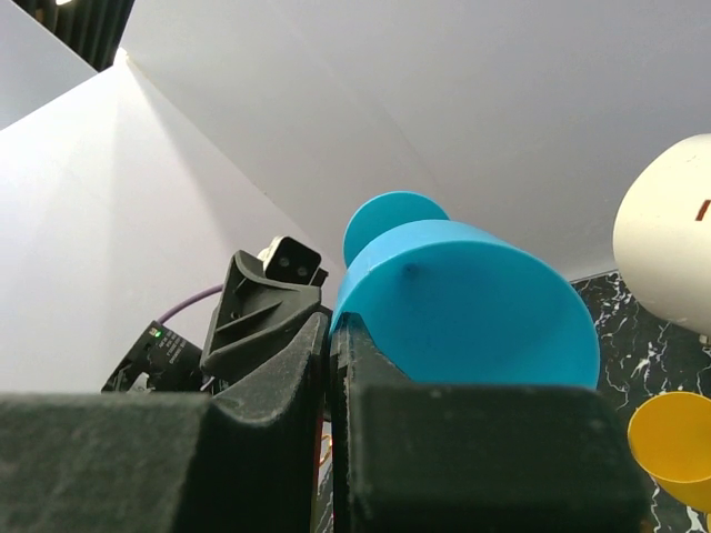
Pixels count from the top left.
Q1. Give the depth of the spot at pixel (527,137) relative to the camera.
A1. ~73.1cm

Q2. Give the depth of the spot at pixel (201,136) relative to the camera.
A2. ~104.9cm

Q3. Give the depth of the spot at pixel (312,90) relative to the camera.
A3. ~85.2cm

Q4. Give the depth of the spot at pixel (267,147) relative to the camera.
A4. ~100.3cm

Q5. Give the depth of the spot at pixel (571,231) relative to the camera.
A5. ~81.0cm

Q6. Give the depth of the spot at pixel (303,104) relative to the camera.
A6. ~88.2cm

